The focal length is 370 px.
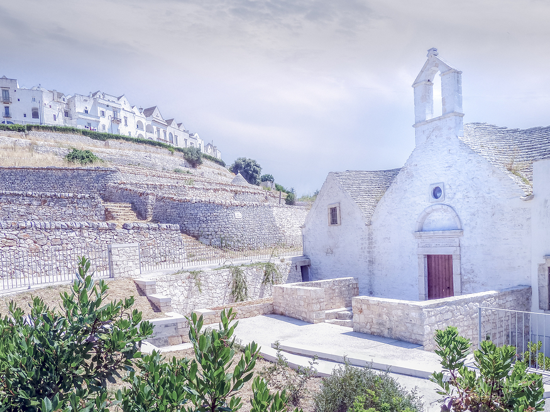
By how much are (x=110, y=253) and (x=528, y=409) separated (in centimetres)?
1150

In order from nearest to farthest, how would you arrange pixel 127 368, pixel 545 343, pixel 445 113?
1. pixel 127 368
2. pixel 545 343
3. pixel 445 113

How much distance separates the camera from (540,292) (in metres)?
9.74

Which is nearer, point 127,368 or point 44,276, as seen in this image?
point 127,368

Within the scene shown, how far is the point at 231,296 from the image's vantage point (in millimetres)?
14369

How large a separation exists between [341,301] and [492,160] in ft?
21.1

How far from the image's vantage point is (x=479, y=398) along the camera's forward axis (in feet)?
9.39

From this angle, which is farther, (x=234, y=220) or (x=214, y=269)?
(x=234, y=220)

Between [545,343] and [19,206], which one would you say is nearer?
[545,343]

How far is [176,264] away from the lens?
594 inches

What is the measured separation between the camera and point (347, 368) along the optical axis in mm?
5133

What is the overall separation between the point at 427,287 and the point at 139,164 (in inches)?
1174

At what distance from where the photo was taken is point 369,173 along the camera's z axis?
18287 millimetres

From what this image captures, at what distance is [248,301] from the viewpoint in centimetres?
1283

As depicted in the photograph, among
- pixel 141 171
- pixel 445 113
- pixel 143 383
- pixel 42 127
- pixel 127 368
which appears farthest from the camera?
pixel 42 127

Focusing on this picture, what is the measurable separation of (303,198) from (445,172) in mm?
24965

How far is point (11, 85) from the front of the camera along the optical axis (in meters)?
48.3

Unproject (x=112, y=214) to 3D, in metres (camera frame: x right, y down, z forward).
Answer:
(-9.11, 0.48, 20.51)

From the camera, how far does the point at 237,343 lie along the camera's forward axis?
7.92 metres

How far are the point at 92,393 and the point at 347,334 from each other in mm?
7180

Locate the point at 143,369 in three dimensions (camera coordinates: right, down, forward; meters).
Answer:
(-1.08, 1.34, 3.00)

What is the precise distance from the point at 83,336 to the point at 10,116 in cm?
5809

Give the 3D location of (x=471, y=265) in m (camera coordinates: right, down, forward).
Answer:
(6.15, 1.87, 11.54)
